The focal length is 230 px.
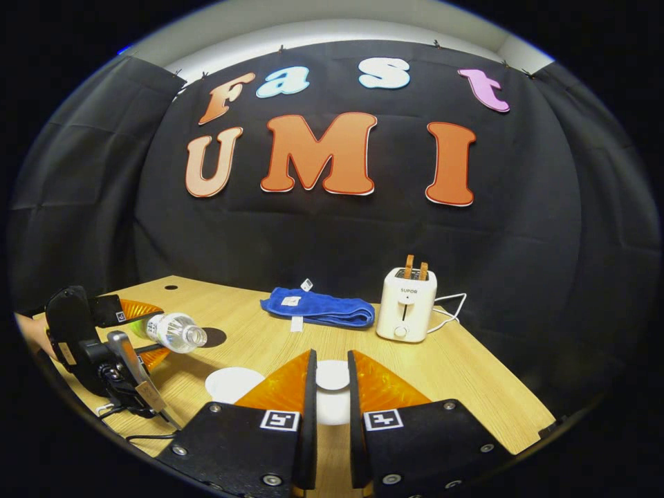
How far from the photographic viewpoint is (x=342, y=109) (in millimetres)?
556

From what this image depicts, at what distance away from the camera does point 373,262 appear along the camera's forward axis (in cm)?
62.1

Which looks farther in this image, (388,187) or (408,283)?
(388,187)

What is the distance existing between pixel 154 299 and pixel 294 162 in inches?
26.51

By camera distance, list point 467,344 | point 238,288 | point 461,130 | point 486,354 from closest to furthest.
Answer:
point 486,354, point 467,344, point 461,130, point 238,288

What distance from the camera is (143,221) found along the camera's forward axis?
2.545 ft

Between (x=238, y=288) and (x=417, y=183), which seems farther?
(x=238, y=288)

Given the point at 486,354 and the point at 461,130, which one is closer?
the point at 486,354

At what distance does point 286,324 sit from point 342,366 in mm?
423

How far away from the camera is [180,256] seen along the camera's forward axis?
2.457 feet

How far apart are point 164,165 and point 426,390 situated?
48.70 inches

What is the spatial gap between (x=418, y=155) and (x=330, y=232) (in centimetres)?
36.0

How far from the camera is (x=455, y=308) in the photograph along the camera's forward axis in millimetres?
578

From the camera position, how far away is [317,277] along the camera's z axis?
669 millimetres

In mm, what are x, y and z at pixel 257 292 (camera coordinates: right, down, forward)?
(-255, 167, 713)

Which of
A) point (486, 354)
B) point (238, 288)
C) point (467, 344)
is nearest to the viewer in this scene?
point (486, 354)

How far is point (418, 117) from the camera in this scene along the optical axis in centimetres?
50.9

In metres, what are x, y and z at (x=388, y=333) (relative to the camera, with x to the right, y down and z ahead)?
(0.123, 0.207, 0.437)

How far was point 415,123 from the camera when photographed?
0.514 m

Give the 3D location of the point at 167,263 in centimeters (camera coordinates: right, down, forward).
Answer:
(-73.0, 6.9, 77.4)

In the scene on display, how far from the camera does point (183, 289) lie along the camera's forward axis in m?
0.663

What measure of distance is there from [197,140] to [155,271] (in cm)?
70.1

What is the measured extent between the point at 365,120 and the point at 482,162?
371 millimetres
